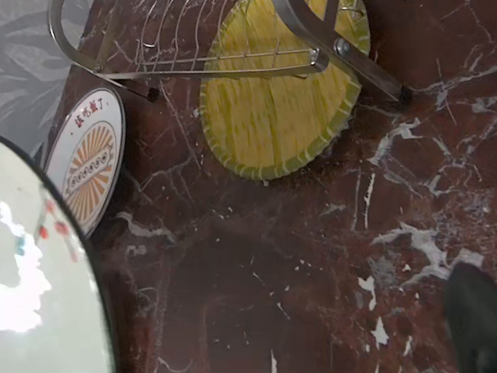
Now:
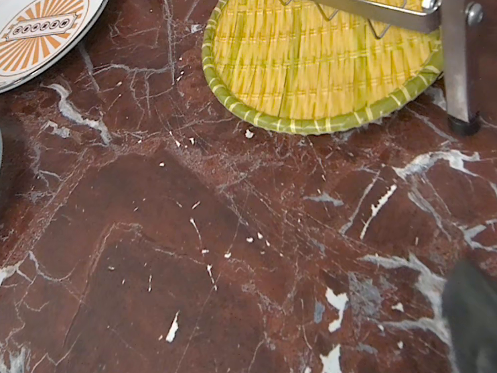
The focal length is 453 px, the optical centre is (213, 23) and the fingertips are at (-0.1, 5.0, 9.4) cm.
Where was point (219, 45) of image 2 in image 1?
[215, 124]
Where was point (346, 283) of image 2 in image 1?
[368, 267]
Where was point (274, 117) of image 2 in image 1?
[271, 166]
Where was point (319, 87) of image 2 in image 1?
[295, 122]
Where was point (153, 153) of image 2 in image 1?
[208, 234]
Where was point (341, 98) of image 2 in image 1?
[311, 125]
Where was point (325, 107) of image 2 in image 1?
[303, 139]
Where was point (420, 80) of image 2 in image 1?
[353, 86]
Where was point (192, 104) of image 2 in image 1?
[219, 178]
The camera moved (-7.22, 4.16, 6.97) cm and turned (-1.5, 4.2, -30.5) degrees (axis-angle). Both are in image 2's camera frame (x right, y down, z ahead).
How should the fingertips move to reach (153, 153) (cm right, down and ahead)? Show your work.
Same point in image 1: (208, 234)
Lens distortion: small, but non-square pixels can throw off triangulation
Depth by eye ≈ 32.6 cm
Right of the camera ≈ -4.3 cm
Down from the camera ≈ 8.7 cm
From the fingertips = (right, down, depth) − fingertips = (-4.3, 8.7, 32.6) − (-0.1, 5.0, 9.4) = (-4.2, 3.7, 23.2) cm
Is that point where the fingertips would close? no
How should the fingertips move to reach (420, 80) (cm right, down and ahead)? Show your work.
Same point in image 1: (353, 86)
Lens distortion: small
Without the rotation = (353, 86) rotated by (1.5, -4.2, 30.5) degrees = (271, 126)
Disparity in x = 271 − 420 = -149 px
Pixels from centre = 271 − 213 = 58 px
Depth = (focal length × move right − pixels from centre × move ahead) / disparity = (453 × (-7.22) − 58 × 6.97) / (-149) = (-3270.66 − 404.26) / (-149) = -3674.92 / (-149) = 24.7 cm
Right of the camera ≈ 11.3 cm
Down from the camera ≈ 2.9 cm
From the fingertips = (right, down, depth) − fingertips = (11.3, 2.9, 24.7) − (-0.1, 5.0, 9.4) = (11.4, -2.1, 15.3) cm
Is that point where the fingertips would close? no
